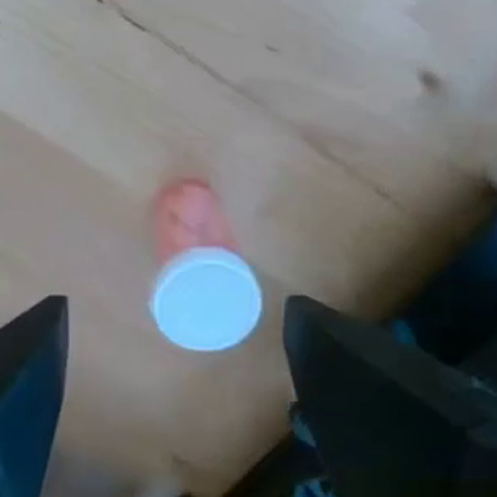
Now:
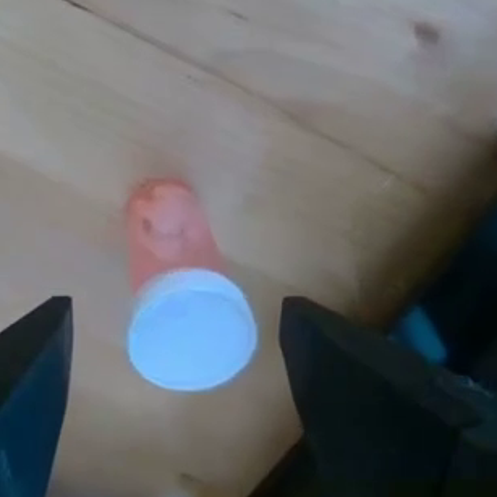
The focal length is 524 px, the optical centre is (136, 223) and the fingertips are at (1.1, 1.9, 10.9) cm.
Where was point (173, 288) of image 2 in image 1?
[194, 261]
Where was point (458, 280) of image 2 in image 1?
[439, 299]
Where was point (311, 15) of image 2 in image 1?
[335, 57]
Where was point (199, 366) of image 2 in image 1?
[213, 324]
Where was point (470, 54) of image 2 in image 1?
[466, 104]
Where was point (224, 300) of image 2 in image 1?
[236, 275]
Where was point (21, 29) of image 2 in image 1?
[91, 41]
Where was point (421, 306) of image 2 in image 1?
[404, 321]
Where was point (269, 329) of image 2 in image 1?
[273, 318]
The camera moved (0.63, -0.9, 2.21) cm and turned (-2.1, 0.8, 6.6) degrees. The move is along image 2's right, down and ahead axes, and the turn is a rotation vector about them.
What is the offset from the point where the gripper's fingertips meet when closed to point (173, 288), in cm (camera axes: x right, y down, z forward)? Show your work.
In image 1: (194, 261)
Lens distortion: small
Corrected for the turn = (194, 261) rotated by (2.1, -0.8, -6.6) degrees = (189, 235)
Parallax in y = 235 - 288 = -53 px
Pixels from centre = 235 - 223 = 12 px
Depth = (focal length × move down - pixels from centre × move ahead) / parallax = (524 × (-0.9) - 12 × 2.21) / (-53) = (-471.6 - 26.52) / (-53) = -498.12 / (-53) = 9.4 cm
Right of the camera = (x - centre x) × depth / focal length = (173 - 136) × 9.4 / 524 = 0.7 cm
Down from the camera = (y - centre y) × depth / focal length = (288 - 223) × 9.4 / 524 = 1.2 cm
Offset = (right, down, depth) - fingertips = (0.7, 1.2, 9.4) - (1.1, 1.9, 10.9) = (-0.4, -0.7, -1.5) cm
Between the fingers? maybe
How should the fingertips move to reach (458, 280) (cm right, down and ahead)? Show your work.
In image 1: (439, 299)
Lens distortion: small
Corrected for the turn = (439, 299) rotated by (2.1, -0.8, -6.6) degrees = (434, 245)
Parallax in y = 245 - 280 = -35 px
Pixels from centre = 245 - 223 = 22 px
Depth = (focal length × move down - pixels from centre × move ahead) / parallax = (524 × (-0.9) - 22 × 2.21) / (-35) = (-471.6 - 48.62) / (-35) = -520.22 / (-35) = 14.9 cm
Right of the camera ≈ 9.3 cm
Down from the camera ≈ 1.7 cm
Offset = (right, down, depth) - fingertips = (9.3, 1.7, 14.9) - (1.1, 1.9, 10.9) = (8.2, -0.2, 4.0) cm
Between the fingers? no
